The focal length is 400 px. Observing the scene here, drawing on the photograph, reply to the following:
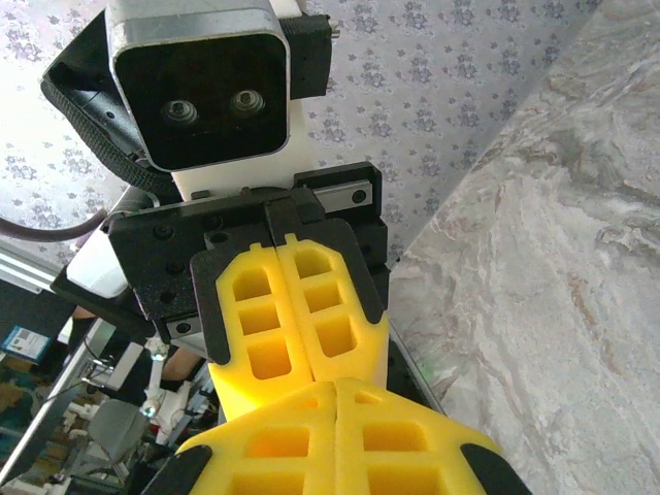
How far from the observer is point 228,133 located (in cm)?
11.6

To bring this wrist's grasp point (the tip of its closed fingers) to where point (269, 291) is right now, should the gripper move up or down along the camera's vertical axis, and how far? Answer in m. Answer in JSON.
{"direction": "up", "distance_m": 0.022}

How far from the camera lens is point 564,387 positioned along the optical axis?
15.30 inches

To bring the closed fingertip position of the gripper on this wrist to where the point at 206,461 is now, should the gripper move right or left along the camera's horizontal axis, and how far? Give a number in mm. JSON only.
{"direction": "left", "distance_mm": 20}

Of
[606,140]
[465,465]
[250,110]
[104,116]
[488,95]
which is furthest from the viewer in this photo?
[488,95]

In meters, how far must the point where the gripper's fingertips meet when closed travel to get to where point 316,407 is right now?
0.017

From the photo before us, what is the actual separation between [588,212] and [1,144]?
851 mm

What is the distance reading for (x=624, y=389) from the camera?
1.139 feet

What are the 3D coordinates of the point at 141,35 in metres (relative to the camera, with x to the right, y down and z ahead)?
(-0.042, -0.048, 0.089)

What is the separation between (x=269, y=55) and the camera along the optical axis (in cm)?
10.1

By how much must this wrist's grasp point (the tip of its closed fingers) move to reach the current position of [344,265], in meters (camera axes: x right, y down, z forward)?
(0.003, -0.030, 0.030)

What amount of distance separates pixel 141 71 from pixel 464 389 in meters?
0.490

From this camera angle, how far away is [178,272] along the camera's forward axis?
14.6 cm

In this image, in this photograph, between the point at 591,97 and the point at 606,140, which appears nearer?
the point at 606,140

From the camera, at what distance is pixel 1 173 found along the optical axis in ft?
2.132

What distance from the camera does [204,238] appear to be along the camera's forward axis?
14.1cm

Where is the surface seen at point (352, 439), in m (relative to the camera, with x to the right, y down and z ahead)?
(0.003, 0.031, 0.065)

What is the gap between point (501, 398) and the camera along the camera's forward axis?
0.438 meters

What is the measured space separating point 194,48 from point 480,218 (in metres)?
0.594

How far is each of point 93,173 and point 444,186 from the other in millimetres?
642

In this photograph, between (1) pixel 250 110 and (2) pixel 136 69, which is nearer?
(2) pixel 136 69

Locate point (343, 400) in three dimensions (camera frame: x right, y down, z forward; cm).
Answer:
(0.2, 3.0, 7.9)

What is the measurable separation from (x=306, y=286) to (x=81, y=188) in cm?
71.2

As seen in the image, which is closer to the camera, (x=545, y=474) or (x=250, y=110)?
(x=250, y=110)

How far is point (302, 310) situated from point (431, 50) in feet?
2.343

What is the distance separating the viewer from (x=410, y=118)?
737 millimetres

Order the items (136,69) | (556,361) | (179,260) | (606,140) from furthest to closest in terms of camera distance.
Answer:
1. (606,140)
2. (556,361)
3. (179,260)
4. (136,69)
